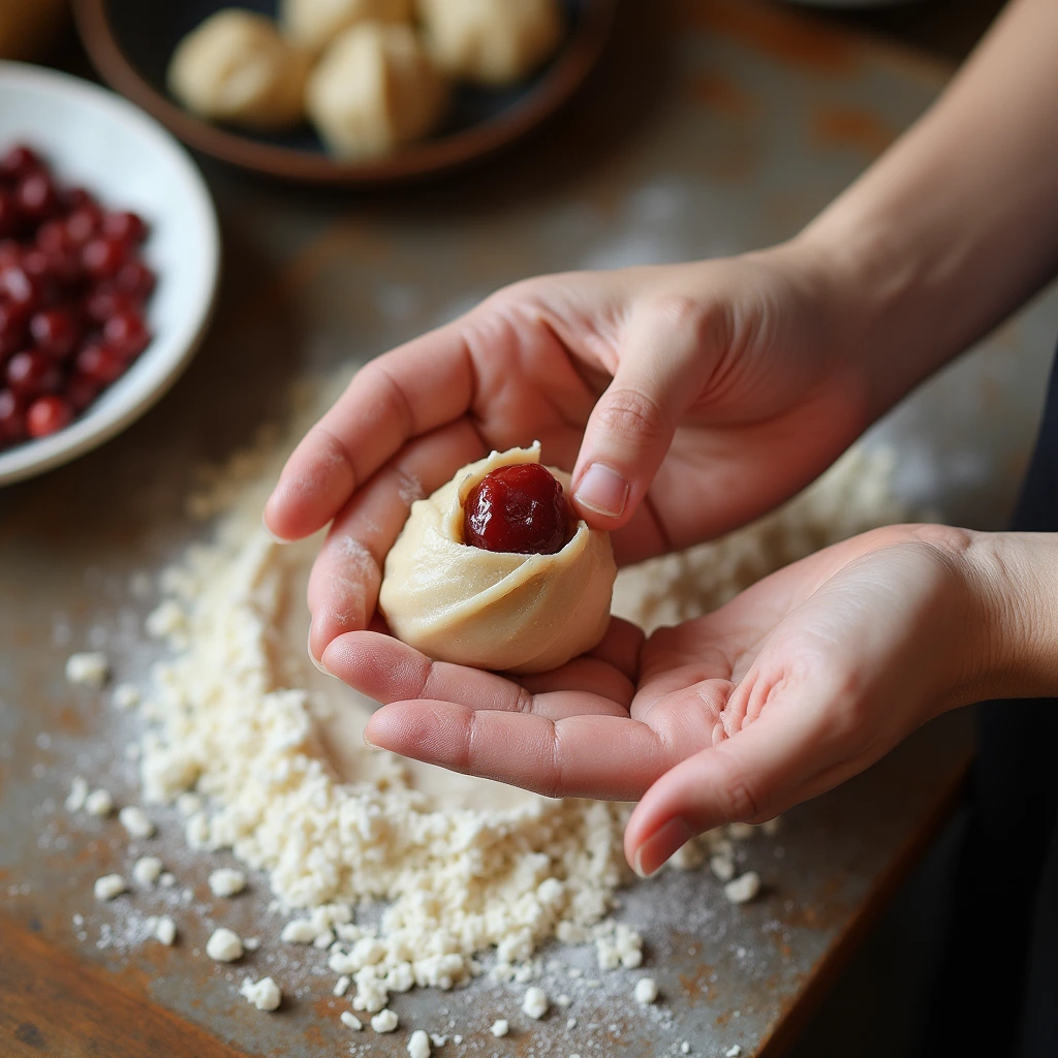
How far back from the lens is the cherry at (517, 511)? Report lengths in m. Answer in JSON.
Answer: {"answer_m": 0.404}
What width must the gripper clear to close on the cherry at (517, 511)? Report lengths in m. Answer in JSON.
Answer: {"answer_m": 0.026}
